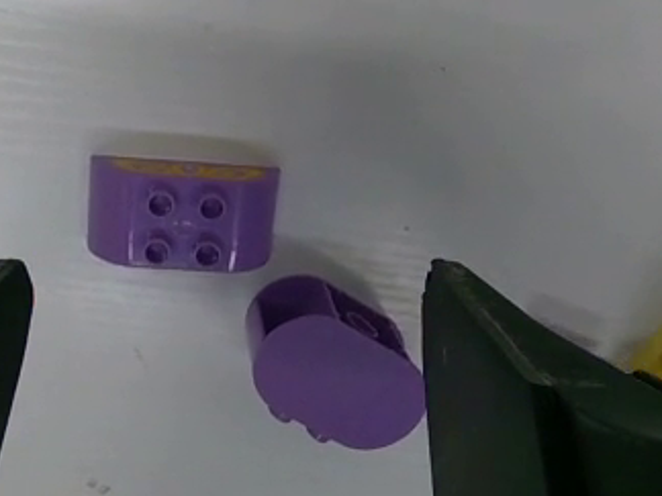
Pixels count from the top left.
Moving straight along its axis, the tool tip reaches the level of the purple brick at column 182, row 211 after 73 millimeters.
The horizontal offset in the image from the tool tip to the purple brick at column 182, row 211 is 10 millimeters left.
